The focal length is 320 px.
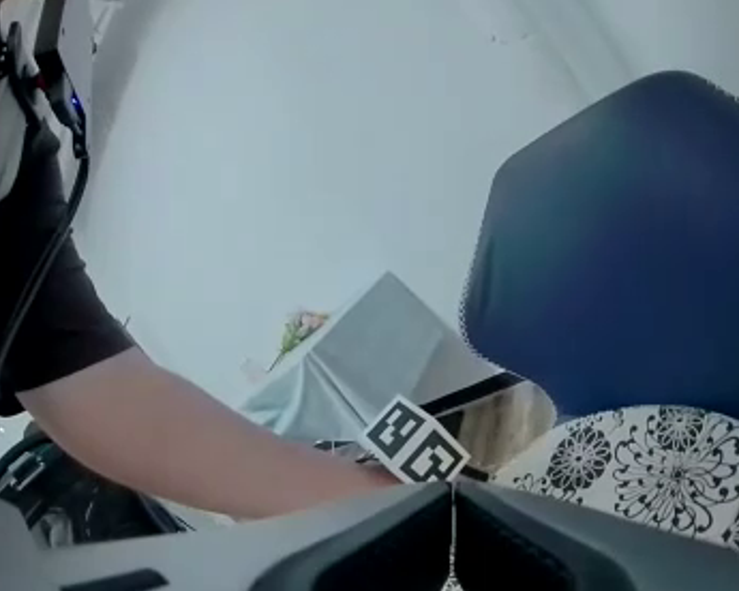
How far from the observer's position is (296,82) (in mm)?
1252

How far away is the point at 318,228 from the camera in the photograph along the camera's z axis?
1473 millimetres

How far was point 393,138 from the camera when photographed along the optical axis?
1.179 m

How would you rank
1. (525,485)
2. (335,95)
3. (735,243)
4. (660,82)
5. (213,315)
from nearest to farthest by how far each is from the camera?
(735,243), (660,82), (525,485), (335,95), (213,315)

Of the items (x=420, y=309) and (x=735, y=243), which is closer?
(x=735, y=243)

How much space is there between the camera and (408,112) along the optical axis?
44.03 inches

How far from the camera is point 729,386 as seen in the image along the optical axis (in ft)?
0.675

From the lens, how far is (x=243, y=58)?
1.308 metres

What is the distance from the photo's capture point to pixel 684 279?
8.82 inches

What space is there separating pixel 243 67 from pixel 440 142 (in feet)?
3.192

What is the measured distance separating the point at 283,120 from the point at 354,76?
0.367 m

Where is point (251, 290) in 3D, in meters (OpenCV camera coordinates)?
(-0.651, -0.035, 1.810)

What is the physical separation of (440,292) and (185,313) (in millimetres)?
1804

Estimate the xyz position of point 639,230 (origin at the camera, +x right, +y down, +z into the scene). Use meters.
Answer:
(0.261, -0.073, 0.249)

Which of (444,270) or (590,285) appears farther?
(444,270)

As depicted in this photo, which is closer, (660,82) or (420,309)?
(660,82)

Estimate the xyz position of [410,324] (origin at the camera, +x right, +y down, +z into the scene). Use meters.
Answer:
(0.162, 0.116, 1.299)

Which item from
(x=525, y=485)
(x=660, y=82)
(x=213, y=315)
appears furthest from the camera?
(x=213, y=315)

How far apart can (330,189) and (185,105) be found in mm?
982

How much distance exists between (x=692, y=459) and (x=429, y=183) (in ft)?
3.785

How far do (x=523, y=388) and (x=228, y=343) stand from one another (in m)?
1.820

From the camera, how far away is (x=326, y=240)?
4.857 feet

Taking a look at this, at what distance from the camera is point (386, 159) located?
1.224m
